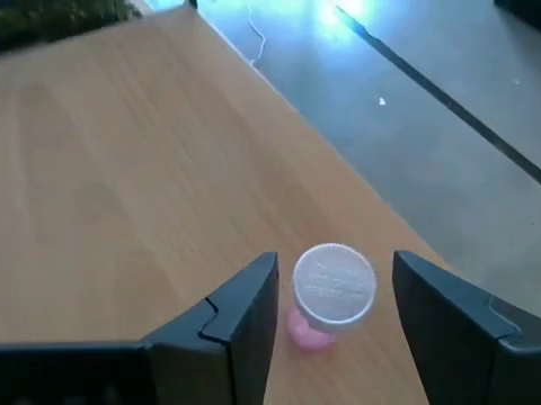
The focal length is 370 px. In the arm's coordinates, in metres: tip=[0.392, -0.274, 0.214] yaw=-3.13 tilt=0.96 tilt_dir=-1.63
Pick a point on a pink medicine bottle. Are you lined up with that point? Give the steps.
Pink medicine bottle: pixel (333, 286)
Going straight down, the gripper lands at: (338, 273)
Error right in the image ≈ -0.002 m
Error up in the image ≈ -0.004 m
Image right, in the arm's axes = (cos(yaw), sin(yaw)) = (cos(-3.13), sin(-3.13)) = (-1.000, -0.012)
Image up, in the arm's axes = (-sin(yaw), cos(yaw)) = (0.012, -1.000)
Move = error right × image right + error up × image up = -0.002 × (-1.000, -0.012) + (-0.004) × (0.012, -1.000) = (0.002, 0.004) m
Goal = tip + move = (0.392, -0.274) + (0.002, 0.004) = (0.394, -0.270) m
Distance to move = √(0.002² + 0.004²) = 0.004 m
Lined up (within 0.02 m)? 0.004 < 0.02, so yes
